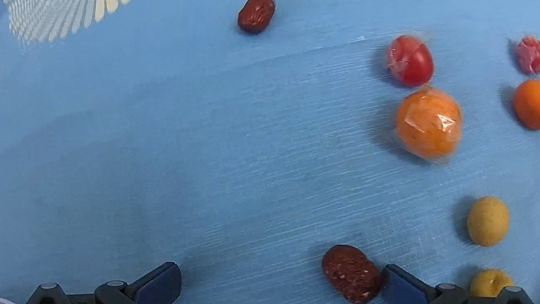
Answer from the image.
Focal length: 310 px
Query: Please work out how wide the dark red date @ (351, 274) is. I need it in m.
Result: The dark red date @ (351, 274): about 0.021 m.
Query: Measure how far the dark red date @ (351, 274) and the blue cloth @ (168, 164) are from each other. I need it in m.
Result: Around 0.113 m.
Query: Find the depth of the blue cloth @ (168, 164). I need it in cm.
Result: Looks like 16.2 cm.
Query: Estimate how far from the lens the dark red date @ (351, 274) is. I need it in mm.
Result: 132 mm or so.
